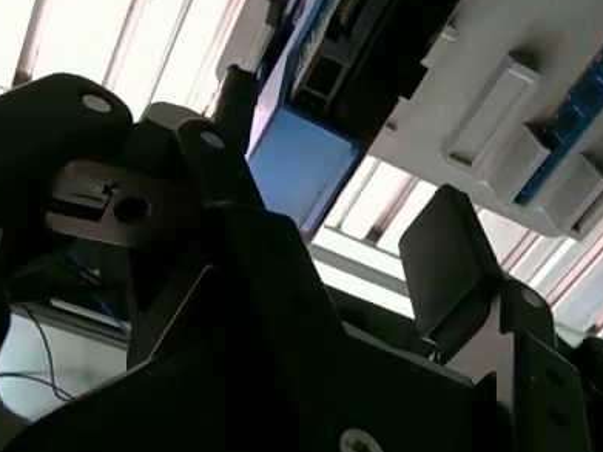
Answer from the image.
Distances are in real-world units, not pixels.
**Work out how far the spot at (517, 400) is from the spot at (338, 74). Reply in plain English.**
The real-world distance between the spot at (517, 400) and the spot at (338, 74) is approximately 7.9 centimeters.

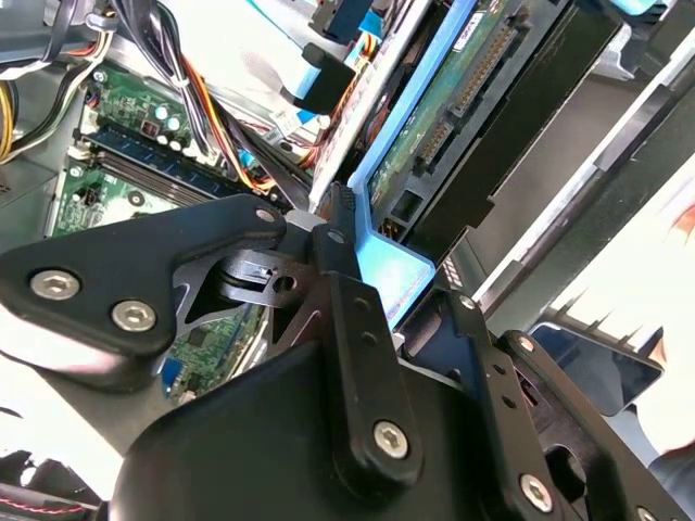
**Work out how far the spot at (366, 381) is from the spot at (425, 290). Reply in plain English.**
The real-world distance between the spot at (366, 381) and the spot at (425, 290) is approximately 6.7 centimeters.

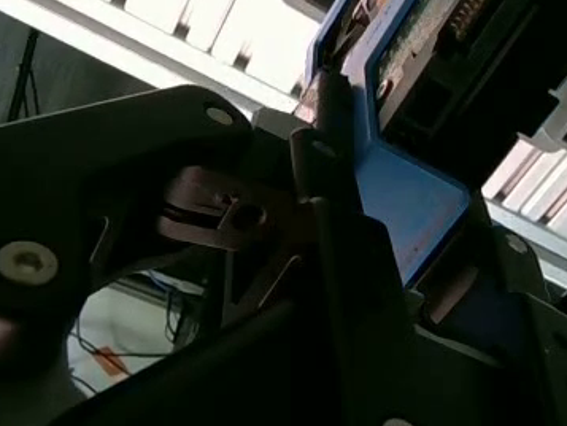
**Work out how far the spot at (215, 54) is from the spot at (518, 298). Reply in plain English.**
The real-world distance between the spot at (215, 54) and the spot at (518, 298) is approximately 32.0 centimeters.

